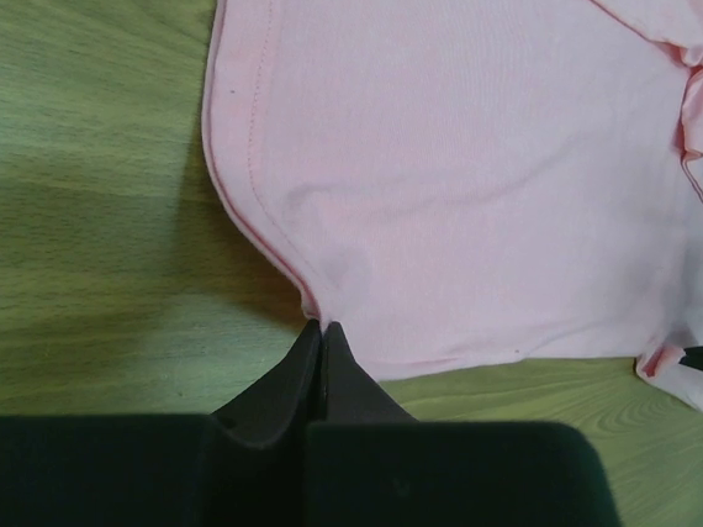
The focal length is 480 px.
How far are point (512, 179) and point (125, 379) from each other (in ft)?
0.728

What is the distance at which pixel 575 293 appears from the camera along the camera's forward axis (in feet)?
1.081

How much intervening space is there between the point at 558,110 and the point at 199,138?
222 millimetres

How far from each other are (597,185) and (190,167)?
27.6 centimetres

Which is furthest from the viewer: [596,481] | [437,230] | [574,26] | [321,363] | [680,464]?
[680,464]

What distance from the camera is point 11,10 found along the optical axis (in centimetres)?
13.9

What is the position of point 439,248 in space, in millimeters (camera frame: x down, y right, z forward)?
(-7, 45, 250)

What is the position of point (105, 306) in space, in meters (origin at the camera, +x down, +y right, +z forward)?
(0.015, -0.084, 0.162)

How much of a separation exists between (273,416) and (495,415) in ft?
0.838

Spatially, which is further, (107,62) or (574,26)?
(574,26)

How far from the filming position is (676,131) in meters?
0.389

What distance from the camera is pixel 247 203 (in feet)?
0.595

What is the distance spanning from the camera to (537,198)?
29.3 centimetres

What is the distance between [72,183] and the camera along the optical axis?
0.152 meters

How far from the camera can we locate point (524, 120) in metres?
0.277

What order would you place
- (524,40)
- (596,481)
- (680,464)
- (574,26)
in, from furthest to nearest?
(680,464), (574,26), (524,40), (596,481)

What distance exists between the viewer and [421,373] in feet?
0.834

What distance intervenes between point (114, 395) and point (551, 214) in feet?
0.859

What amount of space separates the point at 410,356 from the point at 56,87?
0.188 metres

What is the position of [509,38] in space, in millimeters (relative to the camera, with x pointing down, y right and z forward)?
(-121, 85, 261)

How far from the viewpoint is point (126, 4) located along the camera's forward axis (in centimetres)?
15.5

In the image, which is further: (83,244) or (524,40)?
(524,40)
